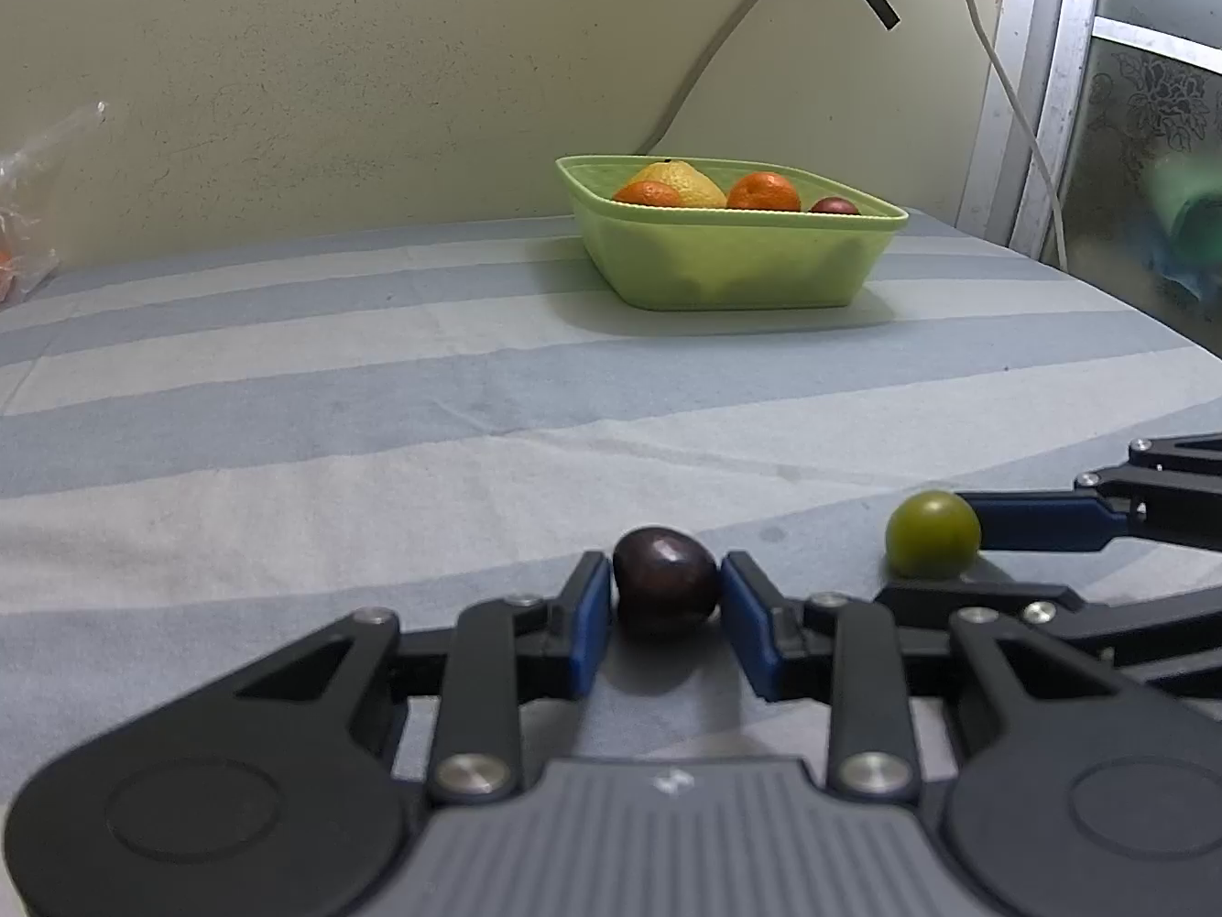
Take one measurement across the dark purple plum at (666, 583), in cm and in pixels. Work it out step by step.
True span ≈ 2.6 cm
Endpoints: (660, 526), (673, 637)
Apparent span = √((673 − 660)² + (637 − 526)²) = 112 px
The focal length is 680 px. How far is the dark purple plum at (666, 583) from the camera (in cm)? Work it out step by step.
Depth = focal length × true span ÷ apparent span = 680 × 2.6 ÷ 112 = 15.8 cm
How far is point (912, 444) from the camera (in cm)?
24.3
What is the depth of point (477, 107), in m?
0.440
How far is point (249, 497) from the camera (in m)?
0.179
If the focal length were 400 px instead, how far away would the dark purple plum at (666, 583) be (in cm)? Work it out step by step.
Depth = focal length × true span ÷ apparent span = 400 × 2.6 ÷ 112 = 9.3 cm
